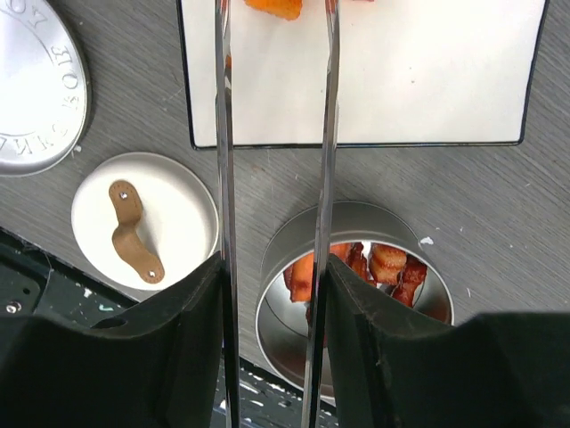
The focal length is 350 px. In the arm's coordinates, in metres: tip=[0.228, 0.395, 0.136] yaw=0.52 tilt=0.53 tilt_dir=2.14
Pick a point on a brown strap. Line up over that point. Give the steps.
Brown strap: at (131, 250)
Going straight down, the gripper lands at: (282, 187)
Error right in the picture ≈ -0.104 m
Error up in the picture ≈ -0.035 m
Picture right, in the arm's axes = (cos(yaw), sin(yaw)) = (cos(0.52), sin(0.52)) = (0.868, 0.497)
Picture up, in the arm's axes = (-sin(yaw), cos(yaw)) = (-0.497, 0.868)
Move = error right * picture right + error up * picture up = -0.104 * (0.868, 0.497) + (-0.035) * (-0.497, 0.868) = (-0.073, -0.082) m
Goal = tip + move = (0.228, 0.395) + (-0.073, -0.082) = (0.155, 0.313) m
Distance to move = sqrt((-0.073)^2 + (-0.082)^2) = 0.110 m
Lined up before moving (within 0.02 m)? 0.110 >= 0.02, so no
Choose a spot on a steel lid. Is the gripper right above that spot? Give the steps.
Steel lid: at (44, 84)
Going straight down, the gripper lands at: (282, 187)
Error right in the picture ≈ -0.165 m
Error up in the picture ≈ 0.074 m
Picture right, in the arm's axes = (cos(yaw), sin(yaw)) = (cos(0.52), sin(0.52)) = (0.868, 0.497)
Picture up, in the arm's axes = (-sin(yaw), cos(yaw)) = (-0.497, 0.868)
Move = error right * picture right + error up * picture up = -0.165 * (0.868, 0.497) + 0.074 * (-0.497, 0.868) = (-0.180, -0.018) m
Goal = tip + move = (0.228, 0.395) + (-0.180, -0.018) = (0.048, 0.377) m
Distance to move = sqrt((-0.180)^2 + (-0.018)^2) = 0.181 m
Lined up (within 0.02 m)? 0.181 >= 0.02, so no
